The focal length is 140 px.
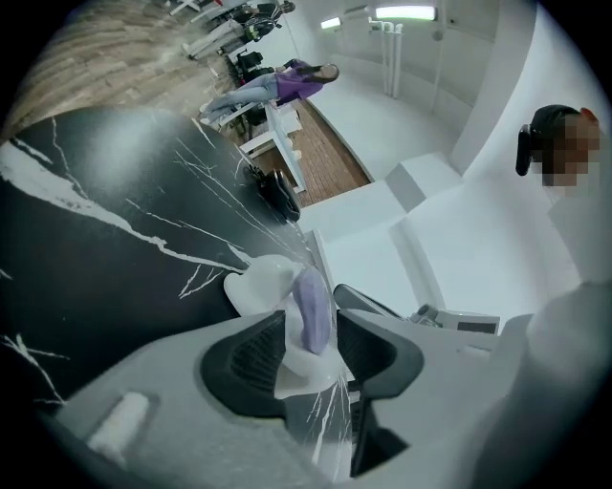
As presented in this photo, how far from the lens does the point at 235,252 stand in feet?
0.492

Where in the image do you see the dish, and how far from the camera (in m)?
(257, 284), 0.130 m

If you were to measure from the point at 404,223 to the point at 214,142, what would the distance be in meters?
1.296

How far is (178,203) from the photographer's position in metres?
0.090

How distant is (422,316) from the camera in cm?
14.0

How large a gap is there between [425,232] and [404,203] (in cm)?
28.0

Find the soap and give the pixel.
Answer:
[313, 304]

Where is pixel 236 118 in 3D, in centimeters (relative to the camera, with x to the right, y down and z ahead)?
(-111.5, -197.2, 171.4)

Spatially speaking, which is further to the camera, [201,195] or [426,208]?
[426,208]

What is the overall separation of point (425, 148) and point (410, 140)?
18.6 cm

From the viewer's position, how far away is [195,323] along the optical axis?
0.256 feet

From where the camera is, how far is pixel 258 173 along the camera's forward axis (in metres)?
0.272

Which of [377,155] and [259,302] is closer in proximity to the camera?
[259,302]

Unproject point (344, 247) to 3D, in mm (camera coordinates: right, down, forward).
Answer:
(316, 38, 1195)

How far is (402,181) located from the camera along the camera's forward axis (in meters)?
0.985

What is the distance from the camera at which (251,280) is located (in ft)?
0.429

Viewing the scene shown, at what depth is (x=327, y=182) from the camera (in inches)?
57.94

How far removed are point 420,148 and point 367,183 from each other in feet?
2.567

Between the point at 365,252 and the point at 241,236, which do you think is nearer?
the point at 241,236
